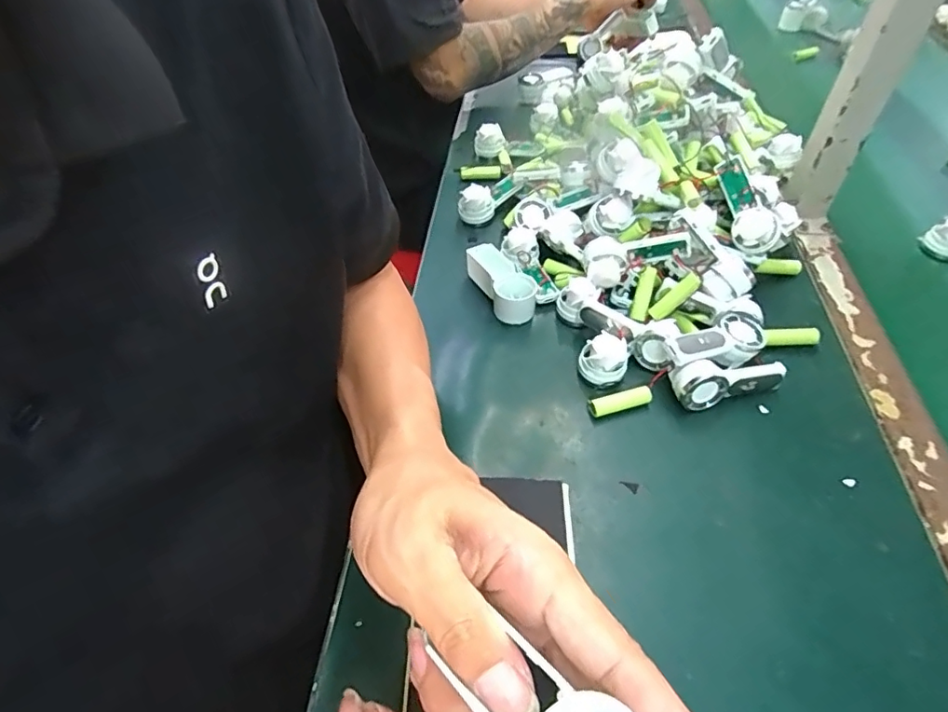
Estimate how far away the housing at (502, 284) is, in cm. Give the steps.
Edge pixels: (476, 245), (528, 322)
Actual span ≈ 9.2 cm
Apparent span = √((528 − 476)² + (322 − 245)²) = 93 px
Focal length ≈ 550 px
Distance = focal length × actual span ÷ apparent span = 550 × 9.2 ÷ 93 = 54.4 cm
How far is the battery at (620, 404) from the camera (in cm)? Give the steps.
Edge pixels: (589, 410), (651, 392)
Actual span ≈ 5.3 cm
Apparent span = √((651 − 589)² + (410 − 392)²) = 65 px
Distance = focal length × actual span ÷ apparent span = 550 × 5.3 ÷ 65 = 44.8 cm
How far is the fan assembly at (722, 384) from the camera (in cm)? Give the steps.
Edge pixels: (676, 397), (783, 364)
Actual span ≈ 9.5 cm
Apparent span = √((783 − 676)² + (397 − 364)²) = 112 px
Distance = focal length × actual span ÷ apparent span = 550 × 9.5 ÷ 112 = 46.7 cm
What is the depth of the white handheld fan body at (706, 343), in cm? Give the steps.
Edge pixels: (632, 353), (764, 336)
Actual span ≈ 11.5 cm
Apparent span = √((764 − 632)² + (353 − 336)²) = 133 px
Distance = focal length × actual span ÷ apparent span = 550 × 11.5 ÷ 133 = 47.6 cm
